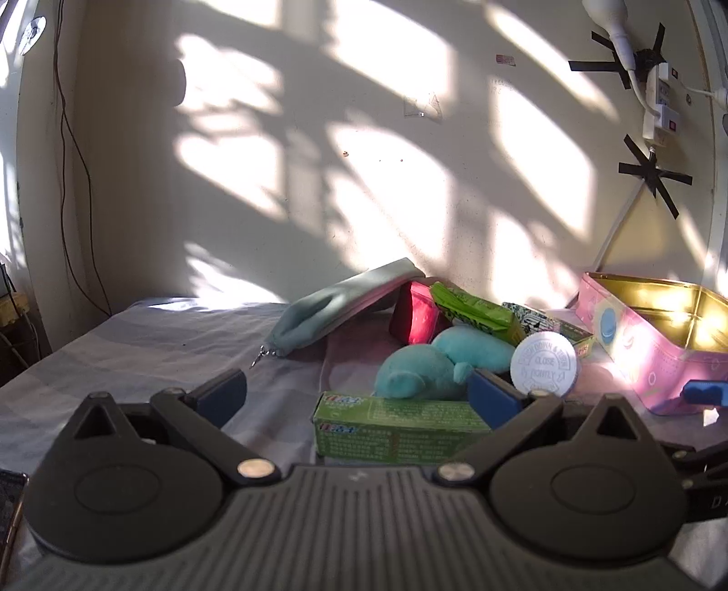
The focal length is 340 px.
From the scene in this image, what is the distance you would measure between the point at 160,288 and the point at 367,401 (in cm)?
47.8

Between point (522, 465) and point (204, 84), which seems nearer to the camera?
point (522, 465)

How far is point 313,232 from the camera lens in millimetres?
491

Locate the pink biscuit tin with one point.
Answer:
(655,332)

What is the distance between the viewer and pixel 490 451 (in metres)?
0.07

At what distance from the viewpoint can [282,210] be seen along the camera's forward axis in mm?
481

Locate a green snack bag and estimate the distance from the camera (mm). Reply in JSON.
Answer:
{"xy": [473, 309], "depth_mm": 259}

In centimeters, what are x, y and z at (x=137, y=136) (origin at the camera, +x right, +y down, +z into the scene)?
(-36.8, -26.3, 44.2)

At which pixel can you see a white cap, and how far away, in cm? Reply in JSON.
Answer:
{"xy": [544, 364], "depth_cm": 20.7}

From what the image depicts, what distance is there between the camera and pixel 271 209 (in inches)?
18.98

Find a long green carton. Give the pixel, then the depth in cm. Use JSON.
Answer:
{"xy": [396, 428], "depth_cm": 20.5}

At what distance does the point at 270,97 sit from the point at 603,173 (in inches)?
21.03

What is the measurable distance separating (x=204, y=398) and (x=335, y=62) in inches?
18.40

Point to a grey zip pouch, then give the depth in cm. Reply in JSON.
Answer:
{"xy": [337, 305], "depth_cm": 32.6}

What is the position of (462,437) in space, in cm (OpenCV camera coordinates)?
(7.0, 9.4, 20.0)

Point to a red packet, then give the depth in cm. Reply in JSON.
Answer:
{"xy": [417, 318], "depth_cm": 37.1}

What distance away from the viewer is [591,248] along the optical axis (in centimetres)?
46.6

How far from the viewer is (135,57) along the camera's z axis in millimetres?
387

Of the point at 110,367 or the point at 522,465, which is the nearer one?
the point at 522,465

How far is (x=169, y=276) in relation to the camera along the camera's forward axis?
1.734 feet

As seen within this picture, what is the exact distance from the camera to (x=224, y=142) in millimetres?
448

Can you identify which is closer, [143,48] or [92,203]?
[143,48]

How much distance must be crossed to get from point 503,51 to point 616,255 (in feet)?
1.27
